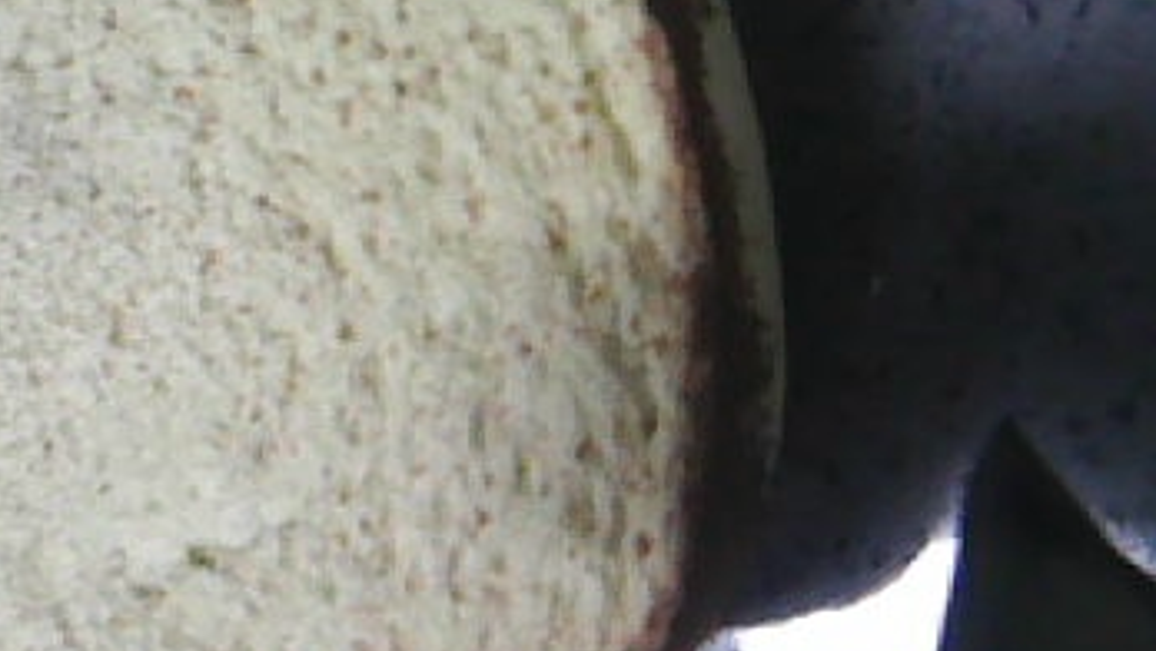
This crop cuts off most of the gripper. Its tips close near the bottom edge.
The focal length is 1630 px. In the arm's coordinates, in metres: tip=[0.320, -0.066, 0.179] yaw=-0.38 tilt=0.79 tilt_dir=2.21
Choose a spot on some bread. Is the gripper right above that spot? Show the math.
Bread: at (307, 187)
Going straight down, the gripper lands at: (919, 481)
Error right in the picture ~ -0.056 m
Error up in the picture ~ 0.034 m
Picture right, in the arm's axes = (cos(yaw), sin(yaw)) = (cos(-0.38), sin(-0.38)) = (0.929, -0.371)
Picture up, in the arm's axes = (-sin(yaw), cos(yaw)) = (0.371, 0.929)
Move = error right * picture right + error up * picture up = -0.056 * (0.929, -0.371) + 0.034 * (0.371, 0.929) = (-0.039, 0.052) m
Target = tip + move = (0.320, -0.066) + (-0.039, 0.052) = (0.281, -0.014) m
Distance to move = sqrt((-0.039)**2 + 0.052**2) = 0.065 m
Lined up (within 0.02 m)? 0.065 >= 0.02, so no
